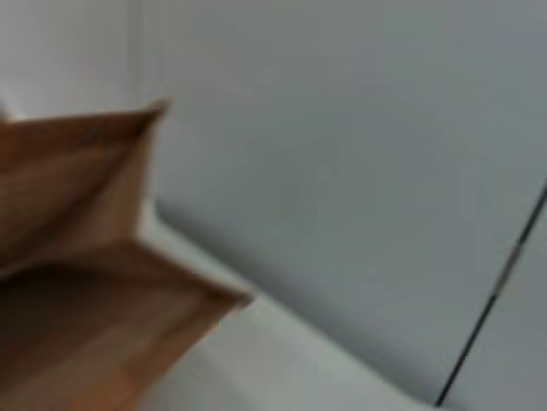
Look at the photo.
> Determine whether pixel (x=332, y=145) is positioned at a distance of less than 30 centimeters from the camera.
no
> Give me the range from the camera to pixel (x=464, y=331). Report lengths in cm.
36.8 centimeters
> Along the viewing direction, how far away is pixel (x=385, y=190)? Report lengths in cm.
36.9 centimeters
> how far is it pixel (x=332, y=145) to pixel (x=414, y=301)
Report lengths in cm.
13.2 centimeters
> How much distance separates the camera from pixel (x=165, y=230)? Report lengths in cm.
55.1 centimeters
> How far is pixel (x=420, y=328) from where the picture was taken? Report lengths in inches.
15.4 inches
